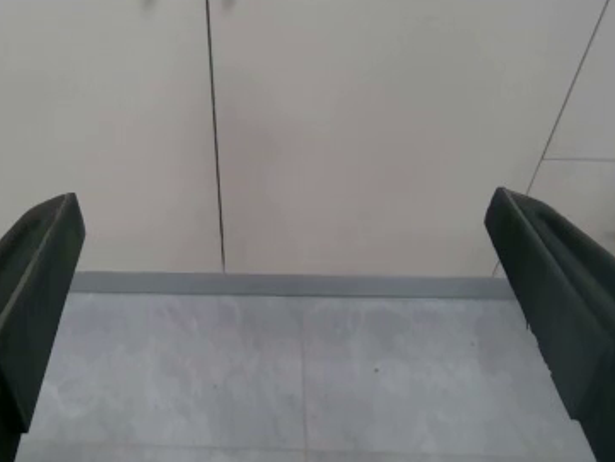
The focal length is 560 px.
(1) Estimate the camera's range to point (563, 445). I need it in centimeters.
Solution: 83.6 centimeters
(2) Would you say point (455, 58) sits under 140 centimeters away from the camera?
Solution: yes
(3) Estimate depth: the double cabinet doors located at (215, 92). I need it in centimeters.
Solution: 64.0 centimeters
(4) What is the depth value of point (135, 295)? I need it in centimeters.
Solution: 96.7 centimeters
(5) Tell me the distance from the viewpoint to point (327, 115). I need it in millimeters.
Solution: 672 millimeters
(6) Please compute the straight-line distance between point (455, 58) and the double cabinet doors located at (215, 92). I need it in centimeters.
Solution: 27.0 centimeters
